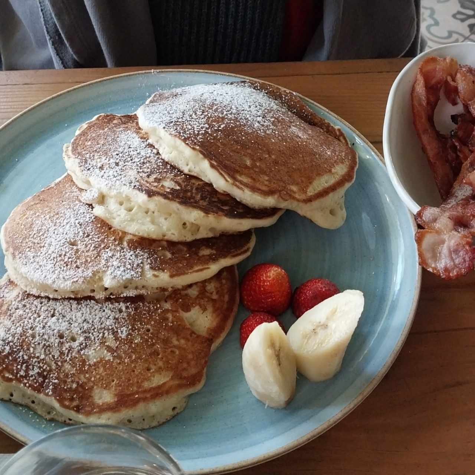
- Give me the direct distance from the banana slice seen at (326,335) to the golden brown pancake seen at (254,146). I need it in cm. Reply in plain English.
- Approximately 12.0 cm.
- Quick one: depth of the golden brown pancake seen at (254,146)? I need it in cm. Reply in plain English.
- That's 43.7 cm.
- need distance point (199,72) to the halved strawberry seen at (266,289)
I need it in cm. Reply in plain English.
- roughly 20.0 cm
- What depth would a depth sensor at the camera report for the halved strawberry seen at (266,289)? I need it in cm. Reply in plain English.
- About 42.5 cm.
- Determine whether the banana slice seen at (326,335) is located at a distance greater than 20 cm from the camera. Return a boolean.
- true
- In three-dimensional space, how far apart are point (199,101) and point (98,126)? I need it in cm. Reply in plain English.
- roughly 6.7 cm
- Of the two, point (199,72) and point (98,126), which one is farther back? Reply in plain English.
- point (199,72)
